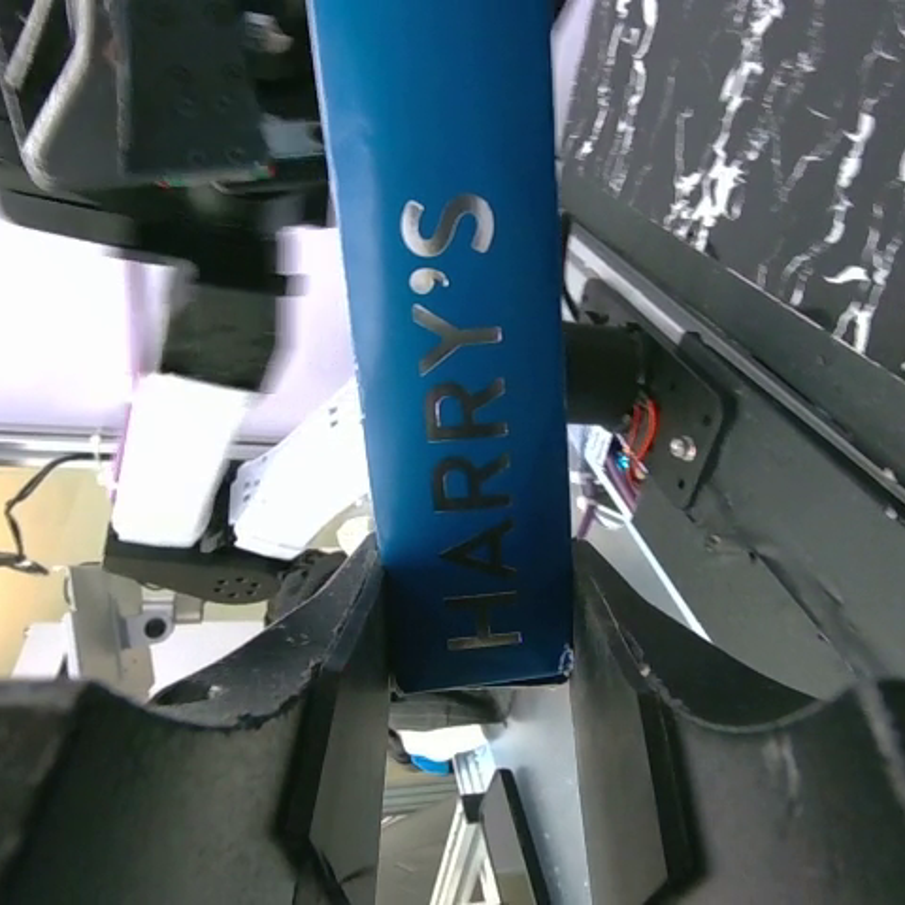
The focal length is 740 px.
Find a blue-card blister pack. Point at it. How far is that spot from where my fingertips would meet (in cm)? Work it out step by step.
Where the fingertips would meet: at (485, 556), depth ≈ 14.9 cm
Blue-card blister pack: at (434, 85), depth ≈ 10.1 cm
Forward = object depth - fingertip depth = 10.1 - 14.9 = -4.8 cm
Right of the fingertips ≈ -0.6 cm
Down from the fingertips ≈ -7.1 cm
Distance = √(forward² + right² + down²) = √((-4.8)² + (-0.6)² + (-7.1)²) = 8.6 cm
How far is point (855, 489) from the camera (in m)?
0.30
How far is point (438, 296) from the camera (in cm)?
11.0
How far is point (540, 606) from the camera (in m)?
0.12
